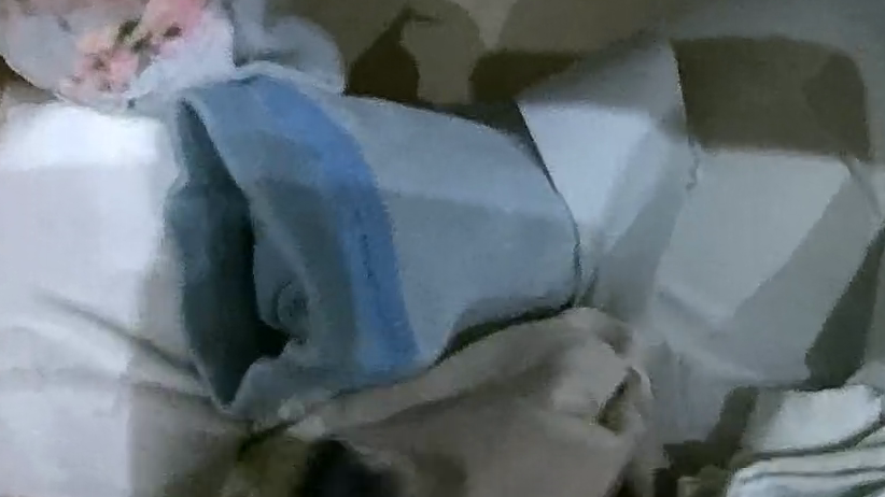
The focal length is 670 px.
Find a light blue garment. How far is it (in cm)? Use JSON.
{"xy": [342, 235], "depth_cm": 9.6}
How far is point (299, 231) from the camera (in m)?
0.096
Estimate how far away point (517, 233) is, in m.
0.110
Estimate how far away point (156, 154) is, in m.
0.107
